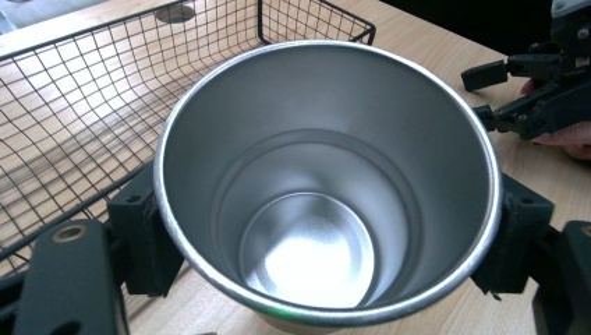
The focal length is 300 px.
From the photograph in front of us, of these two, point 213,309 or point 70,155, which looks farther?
point 70,155

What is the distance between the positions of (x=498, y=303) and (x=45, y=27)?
52.9cm

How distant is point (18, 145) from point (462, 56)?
483mm

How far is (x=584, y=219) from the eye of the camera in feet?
0.82

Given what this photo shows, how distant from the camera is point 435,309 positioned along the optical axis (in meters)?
0.20

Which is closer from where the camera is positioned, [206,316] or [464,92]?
[206,316]

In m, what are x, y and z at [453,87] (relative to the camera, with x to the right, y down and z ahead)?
(0.184, -0.092, 0.346)

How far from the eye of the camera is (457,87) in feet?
1.14

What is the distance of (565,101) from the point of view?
0.23 m

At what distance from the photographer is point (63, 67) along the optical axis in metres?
0.32

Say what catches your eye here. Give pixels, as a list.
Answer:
- steel cup (328,189)

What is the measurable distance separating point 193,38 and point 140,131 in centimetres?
15.7

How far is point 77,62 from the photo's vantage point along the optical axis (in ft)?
1.06

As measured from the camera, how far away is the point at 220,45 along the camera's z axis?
357mm

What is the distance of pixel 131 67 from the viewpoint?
0.32m

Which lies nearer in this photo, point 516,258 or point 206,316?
point 516,258

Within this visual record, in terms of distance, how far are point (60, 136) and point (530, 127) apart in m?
0.39

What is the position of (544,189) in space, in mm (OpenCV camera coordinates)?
(222, 20, 266)
